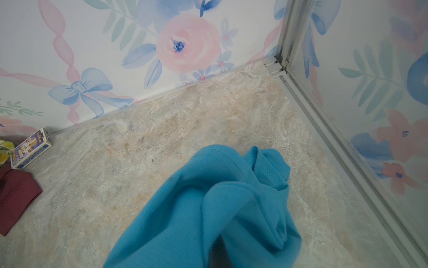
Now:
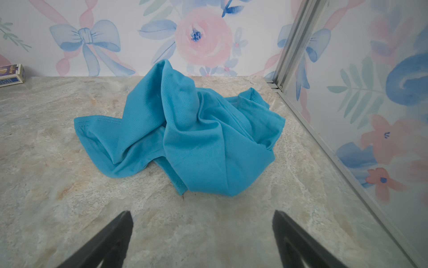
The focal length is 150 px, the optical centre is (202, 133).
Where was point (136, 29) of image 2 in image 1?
[118, 64]
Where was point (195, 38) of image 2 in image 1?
[179, 49]
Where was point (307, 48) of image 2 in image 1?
[313, 15]
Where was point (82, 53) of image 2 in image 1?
[83, 101]
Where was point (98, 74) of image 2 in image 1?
[103, 112]
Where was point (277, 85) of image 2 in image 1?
[282, 62]
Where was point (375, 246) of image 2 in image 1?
[372, 258]
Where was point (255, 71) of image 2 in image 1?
[253, 54]
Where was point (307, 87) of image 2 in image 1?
[317, 65]
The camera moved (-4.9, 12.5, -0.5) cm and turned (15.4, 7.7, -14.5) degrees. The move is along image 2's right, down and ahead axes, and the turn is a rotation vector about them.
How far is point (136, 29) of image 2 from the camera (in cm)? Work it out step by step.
In image 1: (118, 64)
Lens distortion: small, but non-square pixels can throw off triangulation
Estimated depth ≈ 34.6 cm
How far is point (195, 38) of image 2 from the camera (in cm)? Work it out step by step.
In image 1: (179, 49)
Lens distortion: small, but non-square pixels can throw off triangulation
Estimated depth ≈ 37.1 cm
